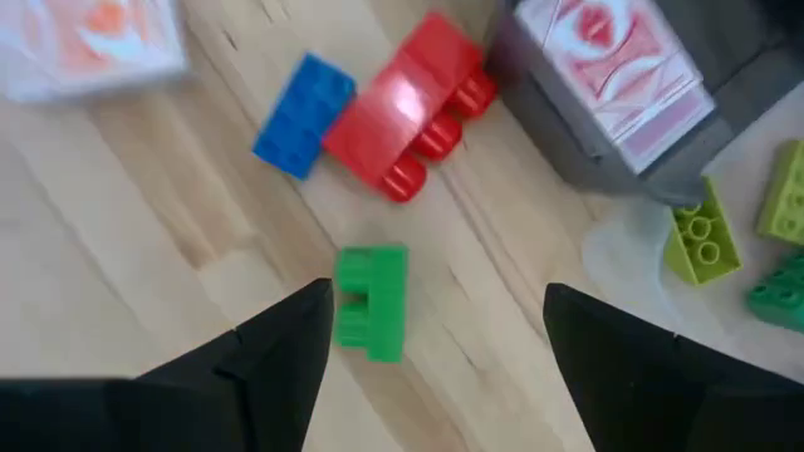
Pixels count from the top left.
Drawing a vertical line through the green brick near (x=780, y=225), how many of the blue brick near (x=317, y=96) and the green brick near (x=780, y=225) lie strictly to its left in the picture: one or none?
one
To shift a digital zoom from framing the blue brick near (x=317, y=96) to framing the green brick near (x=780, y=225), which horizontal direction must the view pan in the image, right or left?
right
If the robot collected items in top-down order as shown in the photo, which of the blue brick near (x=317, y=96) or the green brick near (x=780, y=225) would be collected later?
the green brick
